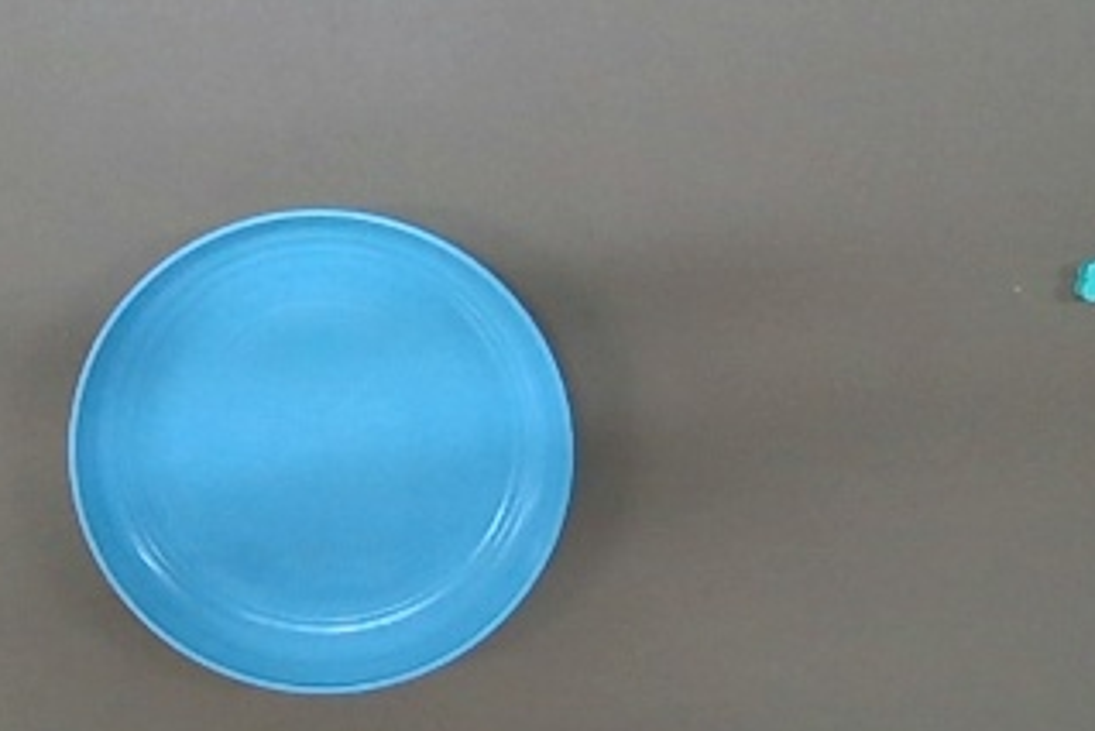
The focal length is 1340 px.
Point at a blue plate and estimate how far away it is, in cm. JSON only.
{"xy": [317, 423], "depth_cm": 53.9}
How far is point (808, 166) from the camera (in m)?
0.528
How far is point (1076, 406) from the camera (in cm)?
54.5
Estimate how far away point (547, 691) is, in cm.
56.4
